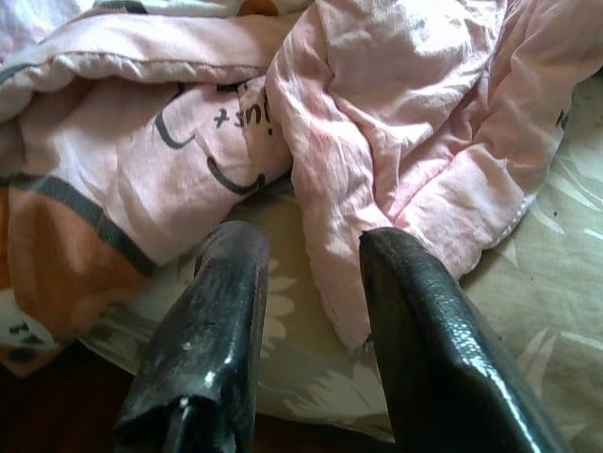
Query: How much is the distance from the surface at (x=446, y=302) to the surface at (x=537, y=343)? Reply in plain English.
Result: A string stretched from the surface at (x=446, y=302) to the surface at (x=537, y=343) would measure 17.4 cm.
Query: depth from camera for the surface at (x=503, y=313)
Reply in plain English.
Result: Seen from the camera, the surface at (x=503, y=313) lies at a depth of 20.1 cm.
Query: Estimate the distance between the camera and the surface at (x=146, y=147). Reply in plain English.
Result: The surface at (x=146, y=147) sits 19.9 cm from the camera.
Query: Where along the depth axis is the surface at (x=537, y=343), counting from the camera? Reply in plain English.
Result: The surface at (x=537, y=343) is at a depth of 19.5 cm.
